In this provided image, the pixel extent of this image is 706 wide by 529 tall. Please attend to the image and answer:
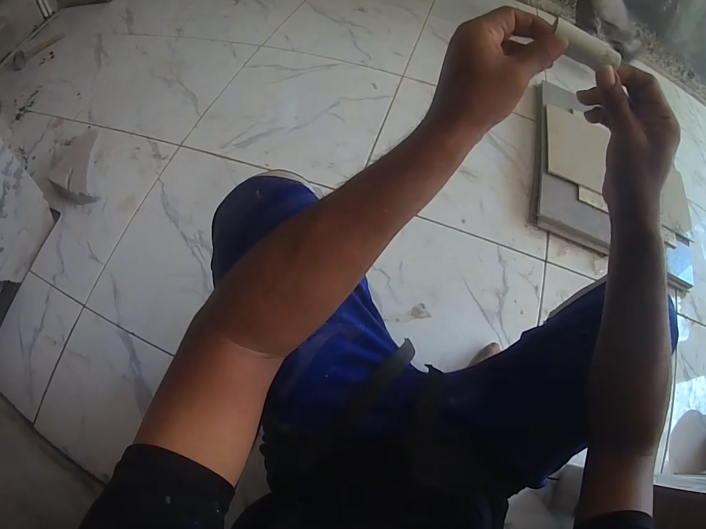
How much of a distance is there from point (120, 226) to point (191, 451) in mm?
799

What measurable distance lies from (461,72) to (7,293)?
108.4 cm

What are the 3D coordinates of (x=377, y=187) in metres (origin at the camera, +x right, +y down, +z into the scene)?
(0.018, -0.054, 0.264)

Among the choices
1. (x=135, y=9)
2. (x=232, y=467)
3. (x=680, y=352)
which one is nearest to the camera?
(x=232, y=467)

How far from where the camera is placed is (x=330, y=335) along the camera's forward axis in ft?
1.280

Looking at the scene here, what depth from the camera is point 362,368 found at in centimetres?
43.0

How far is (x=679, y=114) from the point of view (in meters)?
1.276

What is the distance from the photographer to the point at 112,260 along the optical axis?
789mm

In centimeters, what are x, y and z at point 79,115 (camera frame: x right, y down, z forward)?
(-91.9, -49.9, 98.6)

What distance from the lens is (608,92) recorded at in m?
0.231

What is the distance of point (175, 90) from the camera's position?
1037 millimetres

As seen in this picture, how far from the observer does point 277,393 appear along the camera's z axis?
0.402m

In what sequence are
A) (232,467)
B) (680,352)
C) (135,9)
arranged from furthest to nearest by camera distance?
(135,9)
(680,352)
(232,467)

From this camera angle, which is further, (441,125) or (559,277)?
(559,277)

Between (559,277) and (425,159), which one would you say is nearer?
(425,159)

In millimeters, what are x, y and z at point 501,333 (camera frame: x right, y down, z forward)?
(320, 151, 780)

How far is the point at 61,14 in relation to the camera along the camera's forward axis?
134.1 centimetres

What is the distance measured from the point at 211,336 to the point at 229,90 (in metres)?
0.987

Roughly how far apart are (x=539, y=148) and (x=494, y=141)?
0.453ft

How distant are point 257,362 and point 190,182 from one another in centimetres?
74.7

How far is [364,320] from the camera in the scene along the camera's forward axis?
1.376ft

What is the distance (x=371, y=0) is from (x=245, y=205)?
4.686ft

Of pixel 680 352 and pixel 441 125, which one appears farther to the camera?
pixel 680 352
